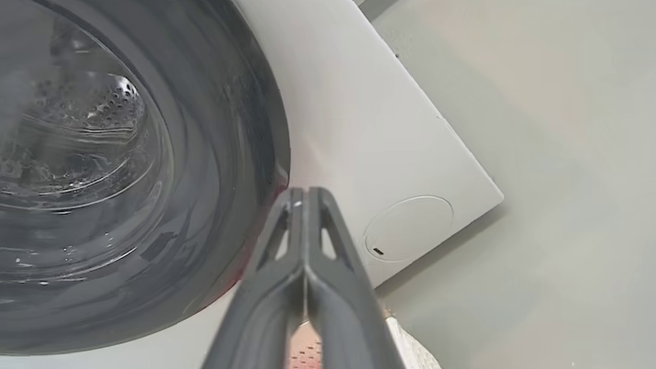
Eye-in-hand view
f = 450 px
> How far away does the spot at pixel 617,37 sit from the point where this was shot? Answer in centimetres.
60.2 centimetres.
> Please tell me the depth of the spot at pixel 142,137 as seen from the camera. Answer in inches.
The depth is 15.5 inches.
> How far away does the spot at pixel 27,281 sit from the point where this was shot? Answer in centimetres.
Close to 43.6 centimetres.
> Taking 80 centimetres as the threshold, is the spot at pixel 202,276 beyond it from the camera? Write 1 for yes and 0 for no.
0
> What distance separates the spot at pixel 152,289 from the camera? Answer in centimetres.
It's roughly 43.4 centimetres from the lens.
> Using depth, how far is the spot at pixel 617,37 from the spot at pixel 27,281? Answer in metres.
About 0.764 metres apart.
